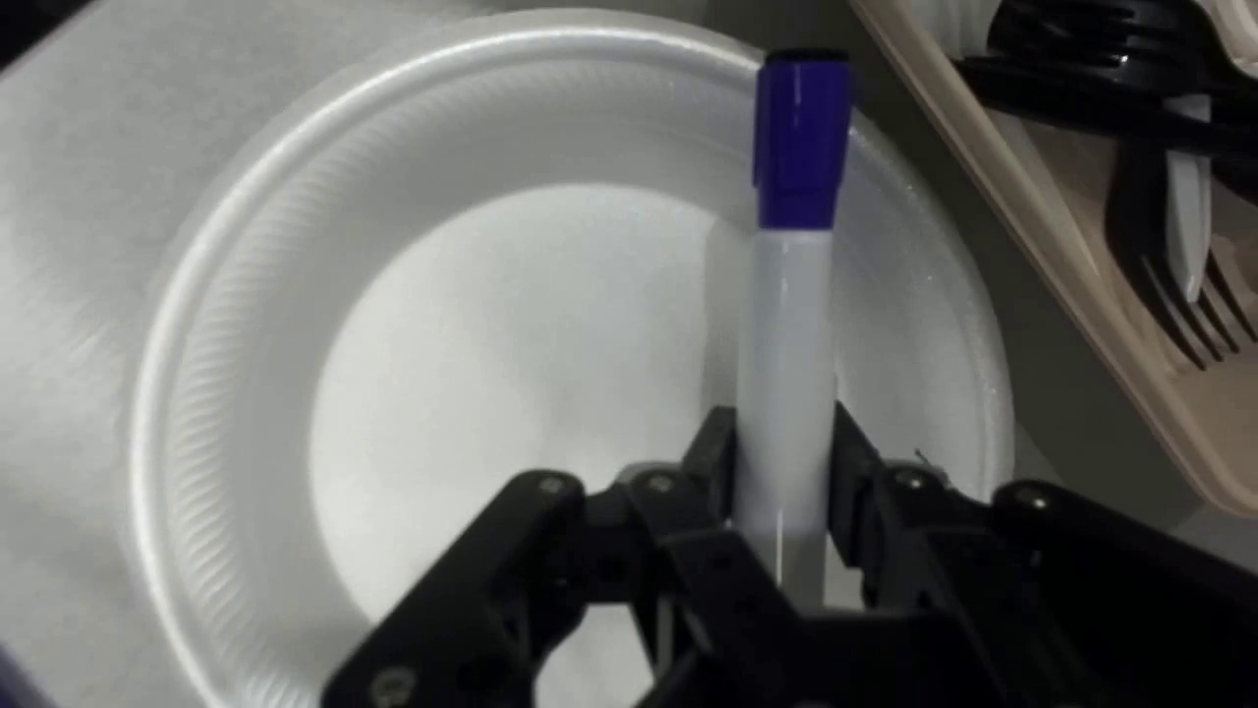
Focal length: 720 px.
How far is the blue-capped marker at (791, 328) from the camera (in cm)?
15.5
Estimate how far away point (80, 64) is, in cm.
17.9
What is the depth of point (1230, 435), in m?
0.200
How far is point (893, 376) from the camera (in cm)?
20.7
